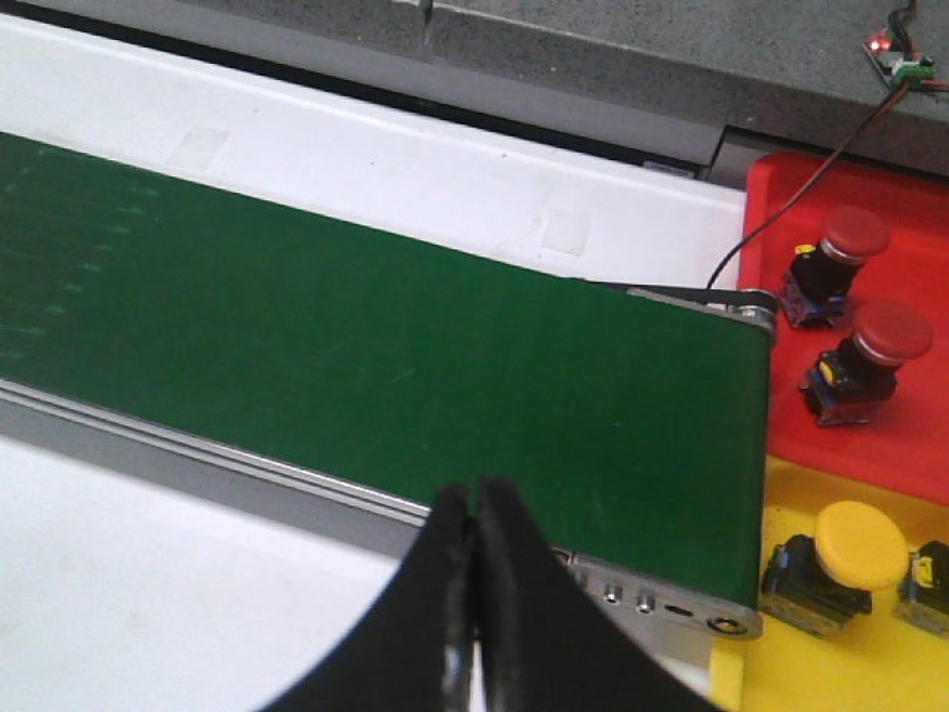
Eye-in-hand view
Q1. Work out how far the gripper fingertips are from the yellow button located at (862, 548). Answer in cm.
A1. 25.0 cm

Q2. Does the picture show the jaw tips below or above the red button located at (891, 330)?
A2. Below

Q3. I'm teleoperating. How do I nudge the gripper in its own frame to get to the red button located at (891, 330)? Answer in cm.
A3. 20.8 cm to the right, 5.5 cm down and 25.3 cm forward

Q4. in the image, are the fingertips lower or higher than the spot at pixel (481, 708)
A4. Higher

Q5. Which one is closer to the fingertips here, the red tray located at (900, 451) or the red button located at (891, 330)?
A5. The red button

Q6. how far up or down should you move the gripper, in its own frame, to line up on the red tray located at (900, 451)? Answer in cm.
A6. 13.5 cm down

